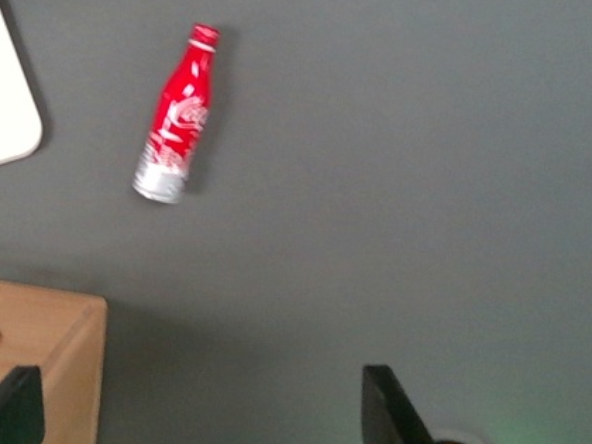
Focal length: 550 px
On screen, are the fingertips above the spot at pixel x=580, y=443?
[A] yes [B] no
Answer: [A] yes
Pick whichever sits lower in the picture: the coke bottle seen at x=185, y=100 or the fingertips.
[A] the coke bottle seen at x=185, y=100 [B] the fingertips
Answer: [B] the fingertips
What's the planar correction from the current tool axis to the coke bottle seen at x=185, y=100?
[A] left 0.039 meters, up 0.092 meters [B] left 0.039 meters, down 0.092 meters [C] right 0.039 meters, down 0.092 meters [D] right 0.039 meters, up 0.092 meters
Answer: [A] left 0.039 meters, up 0.092 meters
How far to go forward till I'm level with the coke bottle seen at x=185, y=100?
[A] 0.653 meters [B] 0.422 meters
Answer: [B] 0.422 meters
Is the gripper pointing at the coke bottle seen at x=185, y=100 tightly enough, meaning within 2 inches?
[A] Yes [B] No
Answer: [B] No
